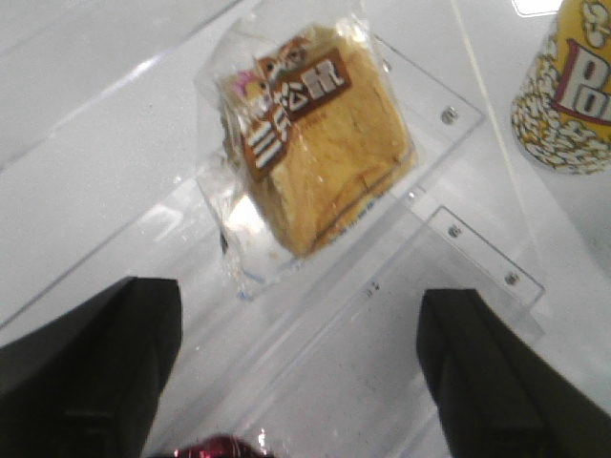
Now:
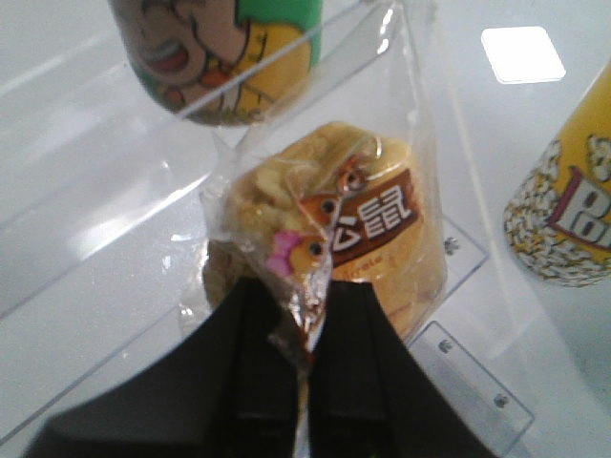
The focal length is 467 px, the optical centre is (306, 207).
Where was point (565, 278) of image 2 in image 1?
[573, 164]
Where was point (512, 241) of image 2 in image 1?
[519, 134]
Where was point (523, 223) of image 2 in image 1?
[529, 112]
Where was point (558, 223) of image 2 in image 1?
[561, 103]
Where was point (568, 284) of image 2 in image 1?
[577, 171]
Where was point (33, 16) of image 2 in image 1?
out of view
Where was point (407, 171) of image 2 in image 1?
moved
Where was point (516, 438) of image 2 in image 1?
[527, 311]
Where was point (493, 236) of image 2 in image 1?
[500, 133]
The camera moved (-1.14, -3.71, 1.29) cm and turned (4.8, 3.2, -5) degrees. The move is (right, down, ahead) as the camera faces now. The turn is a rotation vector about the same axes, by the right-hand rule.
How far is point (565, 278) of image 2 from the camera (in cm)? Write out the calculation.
In image 1: (573, 164)
Lens distortion: small
Corrected for the turn = (573, 164) rotated by (-4.8, -3.2, 5) degrees = (540, 225)
Shift in y = 225 - 278 = -53 px
Pixels from centre = 225 - 207 = 18 px
Depth = (focal length * move down - pixels from centre * move ahead) / shift = (467 * (-3.71) - 18 * 1.29) / (-53) = (-1732.57 - 23.22) / (-53) = -1755.79 / (-53) = 33.1 cm
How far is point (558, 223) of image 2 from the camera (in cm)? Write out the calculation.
In image 1: (561, 103)
Lens distortion: small
Corrected for the turn = (561, 103) rotated by (-4.8, -3.2, 5) degrees = (531, 166)
Shift in y = 166 - 223 = -57 px
Pixels from centre = 166 - 207 = -41 px
Depth = (focal length * move down - pixels from centre * move ahead) / shift = (467 * (-3.71) - (-41) * 1.29) / (-57) = (-1732.57 - (-52.89)) / (-57) = -1679.68 / (-57) = 29.5 cm
